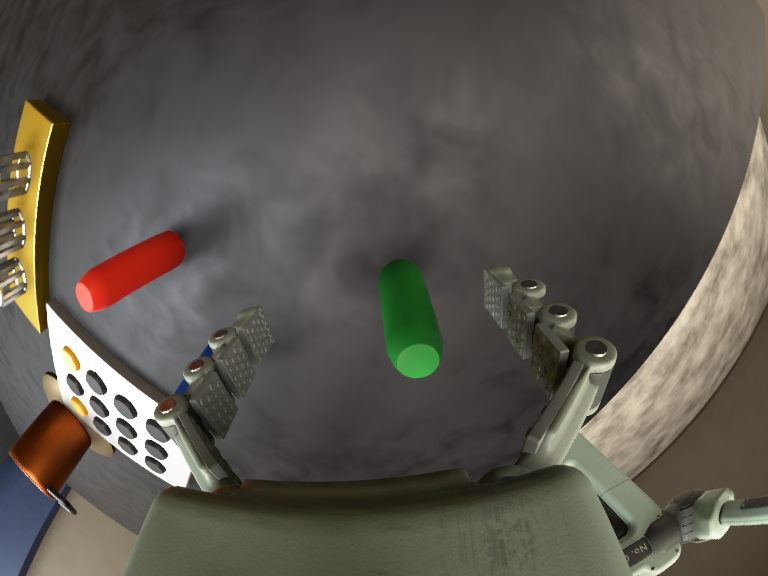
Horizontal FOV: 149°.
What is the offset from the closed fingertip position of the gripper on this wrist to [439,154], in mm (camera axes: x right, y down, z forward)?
(42, -96, 25)

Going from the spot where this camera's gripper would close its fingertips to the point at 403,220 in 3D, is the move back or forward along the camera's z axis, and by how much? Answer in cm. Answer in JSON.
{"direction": "forward", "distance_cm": 4.2}

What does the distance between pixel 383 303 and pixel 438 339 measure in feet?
0.153

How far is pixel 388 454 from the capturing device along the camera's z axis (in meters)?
0.285

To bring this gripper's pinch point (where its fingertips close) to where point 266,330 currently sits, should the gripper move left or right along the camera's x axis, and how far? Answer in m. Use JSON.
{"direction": "left", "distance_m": 0.057}

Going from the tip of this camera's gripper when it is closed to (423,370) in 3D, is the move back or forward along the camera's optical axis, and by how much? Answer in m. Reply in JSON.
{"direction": "back", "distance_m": 0.028}

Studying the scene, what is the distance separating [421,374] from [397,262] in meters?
0.091

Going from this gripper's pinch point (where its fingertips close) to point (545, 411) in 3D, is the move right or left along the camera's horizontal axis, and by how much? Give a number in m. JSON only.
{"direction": "right", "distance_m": 0.045}

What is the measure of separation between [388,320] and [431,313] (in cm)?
2.1

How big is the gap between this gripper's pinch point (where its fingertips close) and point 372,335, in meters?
0.080

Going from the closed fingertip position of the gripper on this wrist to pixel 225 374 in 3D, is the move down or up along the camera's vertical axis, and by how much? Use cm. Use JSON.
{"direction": "down", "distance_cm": 2.7}

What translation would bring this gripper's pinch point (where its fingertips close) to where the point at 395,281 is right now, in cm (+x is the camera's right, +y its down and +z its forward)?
(1.3, -1.3, 1.9)

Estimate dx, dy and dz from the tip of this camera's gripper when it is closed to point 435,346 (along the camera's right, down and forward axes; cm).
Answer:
(2.7, 1.5, -3.1)

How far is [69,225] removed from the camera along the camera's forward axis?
0.173 m

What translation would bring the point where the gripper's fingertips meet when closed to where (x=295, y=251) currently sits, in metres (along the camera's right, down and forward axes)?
(-0.056, -0.035, 0.048)

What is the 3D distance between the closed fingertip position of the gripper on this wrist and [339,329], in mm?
81

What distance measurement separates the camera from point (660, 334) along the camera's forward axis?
243mm

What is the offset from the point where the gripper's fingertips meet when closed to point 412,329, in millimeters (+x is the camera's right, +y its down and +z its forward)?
(18, 8, -27)

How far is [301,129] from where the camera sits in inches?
6.51

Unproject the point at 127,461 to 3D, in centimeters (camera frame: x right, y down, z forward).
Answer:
(-48.0, 32.4, 33.0)
